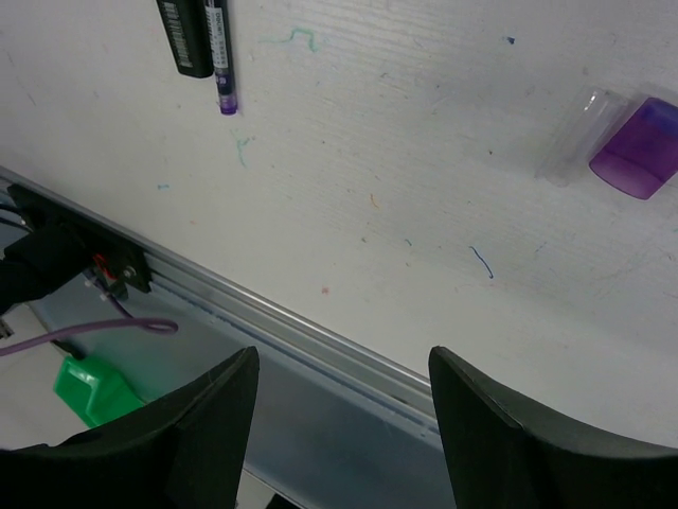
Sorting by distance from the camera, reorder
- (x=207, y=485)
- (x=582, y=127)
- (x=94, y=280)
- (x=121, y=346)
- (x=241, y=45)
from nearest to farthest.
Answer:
(x=207, y=485)
(x=582, y=127)
(x=241, y=45)
(x=94, y=280)
(x=121, y=346)

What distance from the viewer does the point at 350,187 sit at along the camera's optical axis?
0.814 feet

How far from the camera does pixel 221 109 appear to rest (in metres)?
0.246

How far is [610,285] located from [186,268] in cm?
35.3

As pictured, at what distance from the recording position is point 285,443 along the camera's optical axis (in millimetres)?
601

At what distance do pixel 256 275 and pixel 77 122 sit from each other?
7.62 inches

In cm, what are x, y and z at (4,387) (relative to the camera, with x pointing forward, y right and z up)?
(87.2, -72.6, -26.7)

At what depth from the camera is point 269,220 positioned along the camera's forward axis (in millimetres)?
303

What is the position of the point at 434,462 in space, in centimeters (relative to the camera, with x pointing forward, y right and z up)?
(41.6, 8.8, -20.2)

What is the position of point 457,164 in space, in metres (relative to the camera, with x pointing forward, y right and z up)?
(0.206, 0.054, 0.048)

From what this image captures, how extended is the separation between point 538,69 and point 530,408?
0.137 meters

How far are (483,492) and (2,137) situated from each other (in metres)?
0.536

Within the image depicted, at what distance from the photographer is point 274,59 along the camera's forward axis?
0.711ft

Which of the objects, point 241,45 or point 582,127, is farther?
point 241,45

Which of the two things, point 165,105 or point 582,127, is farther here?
point 165,105

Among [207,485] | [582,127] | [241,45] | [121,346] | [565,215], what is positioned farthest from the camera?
[121,346]

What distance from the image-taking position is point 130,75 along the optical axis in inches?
10.82

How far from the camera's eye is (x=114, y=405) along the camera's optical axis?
0.778 m

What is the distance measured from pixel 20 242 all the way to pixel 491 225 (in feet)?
1.477

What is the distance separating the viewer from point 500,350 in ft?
0.907

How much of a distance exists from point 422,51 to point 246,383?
0.152m

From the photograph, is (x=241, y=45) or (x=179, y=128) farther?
(x=179, y=128)

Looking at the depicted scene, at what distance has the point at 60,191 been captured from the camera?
43.8cm
